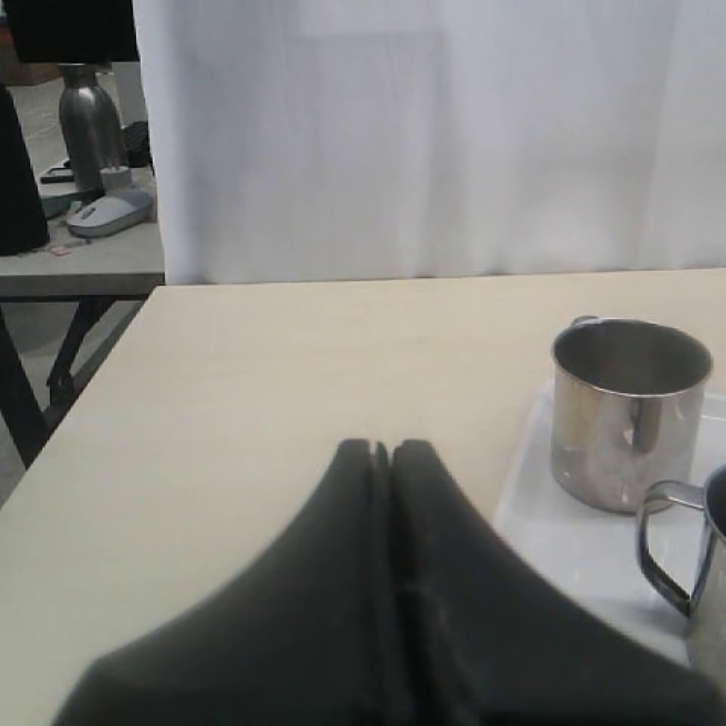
Q1. How long is the steel mug in actual size?
A1. The overall length of the steel mug works out to 111 millimeters.

Q2. Tell me how far into the scene the steel mug sits, measured from the camera.
A2. Along the camera's viewing axis, the steel mug is 390 millimeters out.

Q3. How distant is the steel mug at (629, 409) from the tray at (581, 537)?
A3. The vector from the tray to the steel mug has a length of 76 millimeters.

